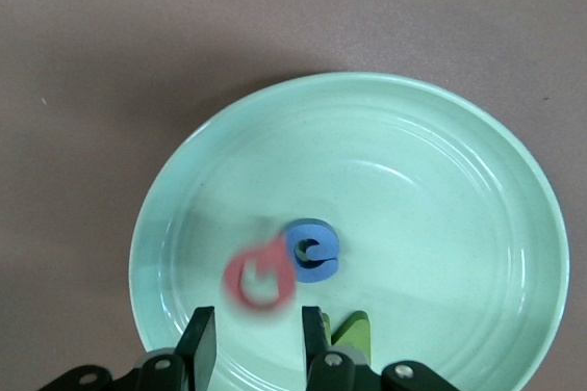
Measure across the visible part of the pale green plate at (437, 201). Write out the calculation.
Actual size ≈ 19.3 cm
Opposite edges: (130, 265), (564, 230)
Size in pixels = √((564 - 130)² + (265 - 230)²) = 435 px
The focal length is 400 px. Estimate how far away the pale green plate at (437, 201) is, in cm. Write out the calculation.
Depth = focal length × actual size / size in pixels = 400 × 19.3 / 435 = 17.7 cm
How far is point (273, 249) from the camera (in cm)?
19.6
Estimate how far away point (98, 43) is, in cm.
18.1
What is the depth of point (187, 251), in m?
0.198
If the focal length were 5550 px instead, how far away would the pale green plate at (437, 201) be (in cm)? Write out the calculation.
Depth = focal length × actual size / size in pixels = 5550 × 19.3 / 435 = 246.2 cm
